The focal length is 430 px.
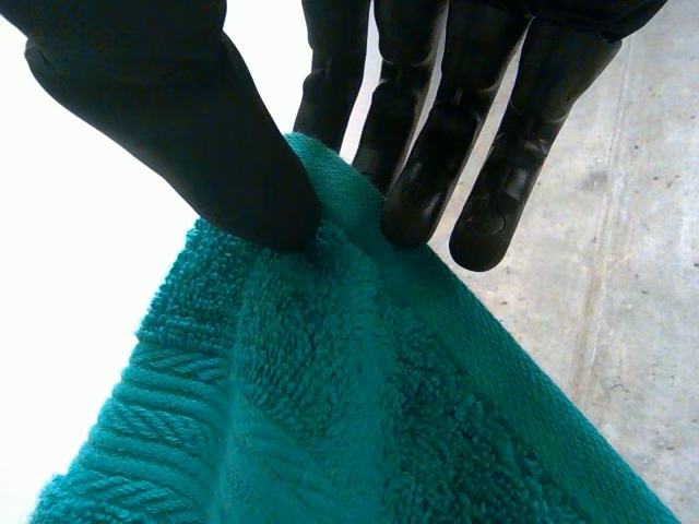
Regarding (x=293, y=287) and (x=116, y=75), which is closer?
(x=116, y=75)

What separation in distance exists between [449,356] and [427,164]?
53 mm

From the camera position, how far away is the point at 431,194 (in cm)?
11.7

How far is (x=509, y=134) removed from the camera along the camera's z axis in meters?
0.122

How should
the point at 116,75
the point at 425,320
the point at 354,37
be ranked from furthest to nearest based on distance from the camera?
the point at 354,37
the point at 425,320
the point at 116,75

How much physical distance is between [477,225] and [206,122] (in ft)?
0.269

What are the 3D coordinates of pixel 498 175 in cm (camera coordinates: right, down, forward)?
(4.3, -2.4, 12.2)

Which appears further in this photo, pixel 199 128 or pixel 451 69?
pixel 451 69

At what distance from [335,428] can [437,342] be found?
31 mm

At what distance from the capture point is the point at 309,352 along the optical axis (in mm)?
103

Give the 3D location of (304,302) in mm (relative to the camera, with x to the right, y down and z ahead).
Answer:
(-10, 11, 106)

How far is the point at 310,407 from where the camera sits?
0.331 feet

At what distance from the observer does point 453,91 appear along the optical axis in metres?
0.125

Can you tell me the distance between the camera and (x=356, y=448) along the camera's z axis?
0.099m

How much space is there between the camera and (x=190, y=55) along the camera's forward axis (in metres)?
0.061

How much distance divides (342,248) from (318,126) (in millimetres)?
59

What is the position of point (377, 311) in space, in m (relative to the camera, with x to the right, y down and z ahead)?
(0.008, 0.013, 0.105)

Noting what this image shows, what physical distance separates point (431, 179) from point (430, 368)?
5.1cm

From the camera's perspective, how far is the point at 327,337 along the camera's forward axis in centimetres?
10.4

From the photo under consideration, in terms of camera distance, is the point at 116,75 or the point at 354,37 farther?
the point at 354,37

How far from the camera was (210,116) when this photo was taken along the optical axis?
0.068 meters

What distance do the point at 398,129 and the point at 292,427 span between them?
0.320 ft

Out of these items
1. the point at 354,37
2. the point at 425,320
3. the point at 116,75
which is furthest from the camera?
the point at 354,37
